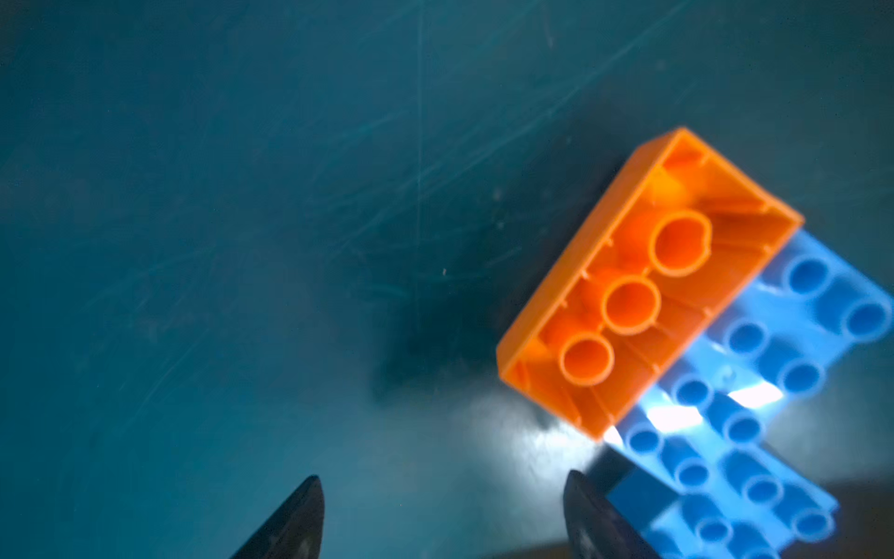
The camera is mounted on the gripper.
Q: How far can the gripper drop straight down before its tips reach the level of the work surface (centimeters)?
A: 2
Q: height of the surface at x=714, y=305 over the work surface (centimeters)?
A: 2
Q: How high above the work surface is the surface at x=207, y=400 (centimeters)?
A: 0
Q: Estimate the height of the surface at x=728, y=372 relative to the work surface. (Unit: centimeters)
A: 2
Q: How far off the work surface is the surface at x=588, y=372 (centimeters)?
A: 2
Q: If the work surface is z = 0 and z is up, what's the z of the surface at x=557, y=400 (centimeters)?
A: 2
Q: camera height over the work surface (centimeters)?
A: 10
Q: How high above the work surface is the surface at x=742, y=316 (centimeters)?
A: 2
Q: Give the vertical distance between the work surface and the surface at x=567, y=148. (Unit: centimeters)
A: 0
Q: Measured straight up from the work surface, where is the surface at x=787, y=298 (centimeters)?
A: 2
